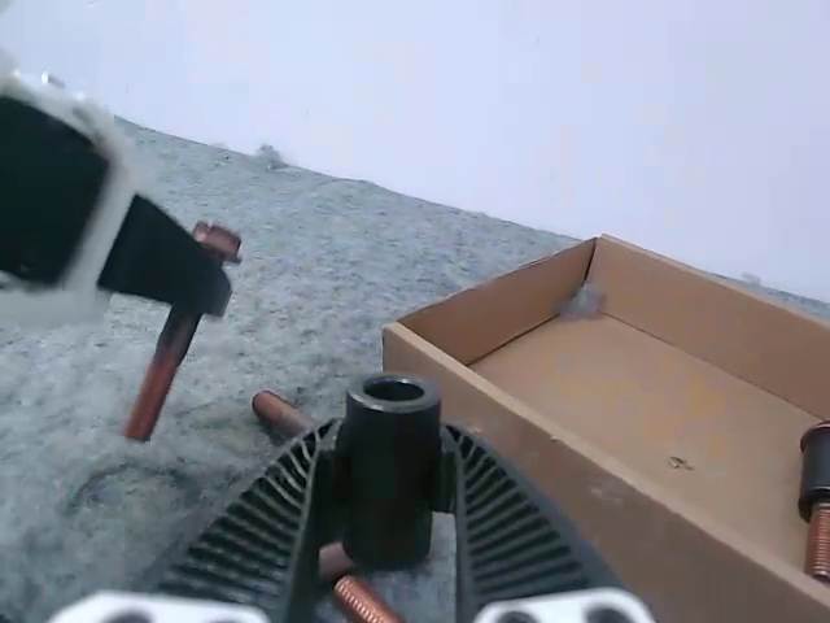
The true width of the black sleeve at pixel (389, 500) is 2.1 centimeters.
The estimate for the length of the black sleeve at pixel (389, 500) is 3.9 centimeters.
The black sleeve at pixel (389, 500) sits 11.5 centimeters from the camera.
